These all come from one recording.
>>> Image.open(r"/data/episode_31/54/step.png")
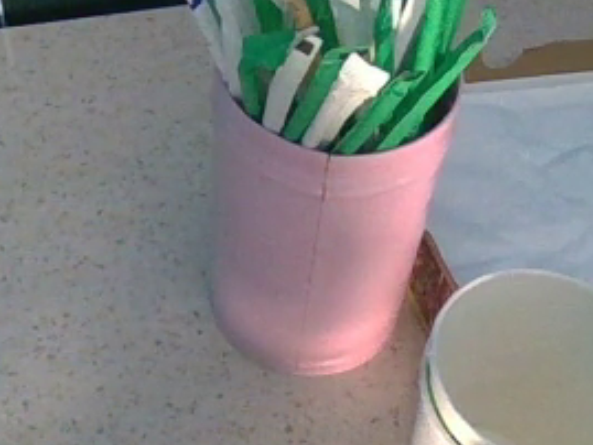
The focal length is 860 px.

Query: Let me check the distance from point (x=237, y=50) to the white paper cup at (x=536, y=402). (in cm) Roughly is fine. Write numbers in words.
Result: Twenty centimetres.
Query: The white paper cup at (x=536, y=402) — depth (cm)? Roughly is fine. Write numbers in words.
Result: Thirty-seven centimetres.
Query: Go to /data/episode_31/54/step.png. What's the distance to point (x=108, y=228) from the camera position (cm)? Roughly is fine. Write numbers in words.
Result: Fifty centimetres.
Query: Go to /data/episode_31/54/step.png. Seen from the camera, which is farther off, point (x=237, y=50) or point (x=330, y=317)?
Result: Point (x=330, y=317).
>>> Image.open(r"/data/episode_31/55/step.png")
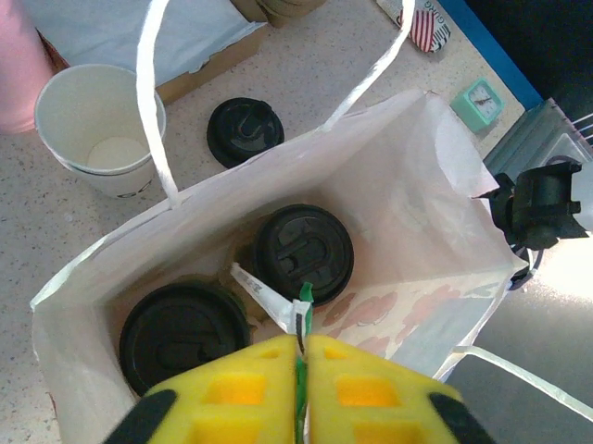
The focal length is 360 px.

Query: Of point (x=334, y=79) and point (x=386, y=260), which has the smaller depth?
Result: Point (x=386, y=260).
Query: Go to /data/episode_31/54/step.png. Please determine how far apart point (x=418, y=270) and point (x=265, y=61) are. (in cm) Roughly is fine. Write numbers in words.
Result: Twenty centimetres.
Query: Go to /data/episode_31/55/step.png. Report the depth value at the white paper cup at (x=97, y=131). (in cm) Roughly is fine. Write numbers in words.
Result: Thirty-four centimetres.
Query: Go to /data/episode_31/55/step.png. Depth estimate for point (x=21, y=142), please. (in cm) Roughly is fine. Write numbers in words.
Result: Thirty-six centimetres.
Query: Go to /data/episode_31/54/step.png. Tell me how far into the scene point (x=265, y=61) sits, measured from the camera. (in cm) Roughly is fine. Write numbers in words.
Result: Twenty-nine centimetres.
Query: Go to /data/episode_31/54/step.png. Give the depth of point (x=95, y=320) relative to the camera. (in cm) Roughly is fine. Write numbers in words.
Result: Forty-five centimetres.
